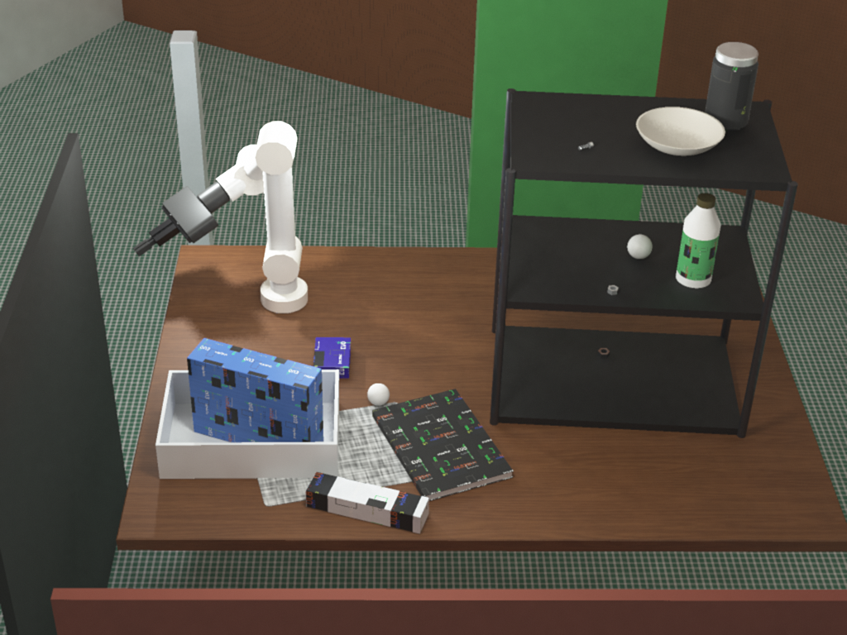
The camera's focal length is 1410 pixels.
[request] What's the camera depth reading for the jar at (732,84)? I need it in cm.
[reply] around 228 cm
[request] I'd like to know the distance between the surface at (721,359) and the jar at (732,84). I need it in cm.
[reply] around 60 cm
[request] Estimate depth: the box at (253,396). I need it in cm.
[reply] around 237 cm
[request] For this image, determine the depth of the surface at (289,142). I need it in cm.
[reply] around 258 cm
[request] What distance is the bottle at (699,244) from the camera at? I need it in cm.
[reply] around 235 cm
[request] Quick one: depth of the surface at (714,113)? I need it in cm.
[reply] around 232 cm
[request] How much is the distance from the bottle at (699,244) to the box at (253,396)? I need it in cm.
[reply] around 79 cm
